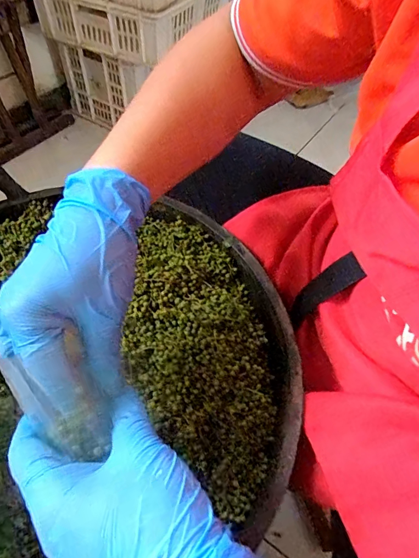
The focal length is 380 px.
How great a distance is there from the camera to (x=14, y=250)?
0.427 meters

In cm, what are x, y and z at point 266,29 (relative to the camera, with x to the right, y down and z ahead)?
(3.9, -17.4, 25.6)

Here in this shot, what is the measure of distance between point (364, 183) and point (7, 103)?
1.205 m

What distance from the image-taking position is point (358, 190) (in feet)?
0.798

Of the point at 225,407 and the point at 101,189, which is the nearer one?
the point at 101,189

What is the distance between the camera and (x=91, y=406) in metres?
0.228

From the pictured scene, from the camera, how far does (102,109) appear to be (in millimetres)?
1163

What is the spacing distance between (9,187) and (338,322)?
1.332ft

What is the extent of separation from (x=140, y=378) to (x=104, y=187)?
8.60 inches

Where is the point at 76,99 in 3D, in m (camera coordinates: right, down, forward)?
(-0.450, -0.609, 1.228)

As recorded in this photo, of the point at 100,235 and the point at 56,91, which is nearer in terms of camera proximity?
the point at 100,235

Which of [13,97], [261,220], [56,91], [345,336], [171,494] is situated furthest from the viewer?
[56,91]

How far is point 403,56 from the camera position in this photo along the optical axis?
0.202m

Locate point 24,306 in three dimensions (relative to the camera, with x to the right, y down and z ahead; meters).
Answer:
(-0.100, 0.015, 0.201)

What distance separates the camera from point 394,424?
1.001 ft

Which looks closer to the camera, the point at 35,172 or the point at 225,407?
the point at 225,407

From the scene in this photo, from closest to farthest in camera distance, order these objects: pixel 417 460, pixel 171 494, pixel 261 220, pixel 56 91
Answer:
pixel 171 494 → pixel 417 460 → pixel 261 220 → pixel 56 91

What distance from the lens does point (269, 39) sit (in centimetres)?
25.9

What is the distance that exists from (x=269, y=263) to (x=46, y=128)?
112.4 centimetres

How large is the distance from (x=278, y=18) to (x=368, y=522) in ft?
1.167

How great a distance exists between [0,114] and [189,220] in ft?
3.169

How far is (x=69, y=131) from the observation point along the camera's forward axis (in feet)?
3.835

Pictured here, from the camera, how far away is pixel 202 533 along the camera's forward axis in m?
0.173
